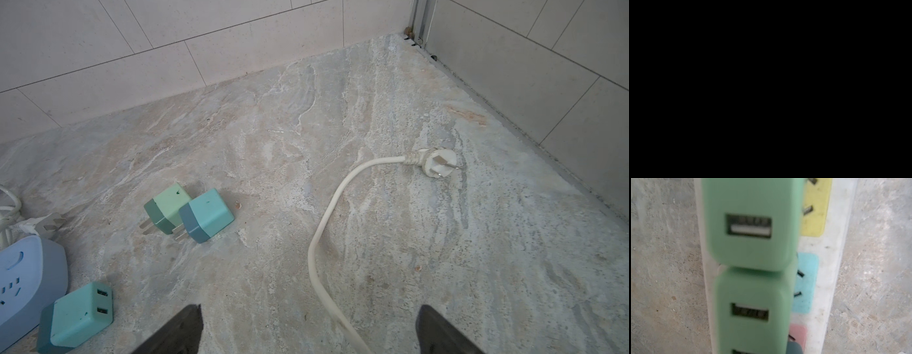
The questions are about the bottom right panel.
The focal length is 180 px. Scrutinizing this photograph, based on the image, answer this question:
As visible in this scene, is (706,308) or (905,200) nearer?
(905,200)

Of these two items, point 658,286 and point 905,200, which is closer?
point 905,200

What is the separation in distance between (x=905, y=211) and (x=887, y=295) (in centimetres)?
5.1

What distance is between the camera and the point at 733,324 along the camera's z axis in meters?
0.059

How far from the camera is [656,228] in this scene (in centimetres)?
13.8

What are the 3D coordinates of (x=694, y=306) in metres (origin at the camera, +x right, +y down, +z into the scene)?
(-0.067, 0.033, 0.155)

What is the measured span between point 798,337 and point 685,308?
0.104 meters

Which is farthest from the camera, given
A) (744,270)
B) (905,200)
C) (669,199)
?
(669,199)

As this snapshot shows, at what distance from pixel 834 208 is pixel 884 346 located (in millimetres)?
115

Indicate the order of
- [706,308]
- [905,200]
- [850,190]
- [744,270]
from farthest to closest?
1. [706,308]
2. [905,200]
3. [850,190]
4. [744,270]

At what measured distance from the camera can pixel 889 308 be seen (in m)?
0.127

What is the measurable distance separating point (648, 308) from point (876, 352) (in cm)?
20.2

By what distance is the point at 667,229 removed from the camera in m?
0.137

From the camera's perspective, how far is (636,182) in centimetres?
13.0

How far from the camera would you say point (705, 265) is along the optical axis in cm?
10.6

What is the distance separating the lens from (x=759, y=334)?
0.191 feet

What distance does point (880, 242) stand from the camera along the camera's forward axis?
4.52 inches

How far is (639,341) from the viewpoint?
0.182m

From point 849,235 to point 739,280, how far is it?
8.9cm

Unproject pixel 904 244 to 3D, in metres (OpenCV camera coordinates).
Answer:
(0.082, -0.012, 0.113)

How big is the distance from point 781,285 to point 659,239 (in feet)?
0.413

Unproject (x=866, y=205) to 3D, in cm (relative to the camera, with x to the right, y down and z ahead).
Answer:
(5.6, -3.3, 11.0)
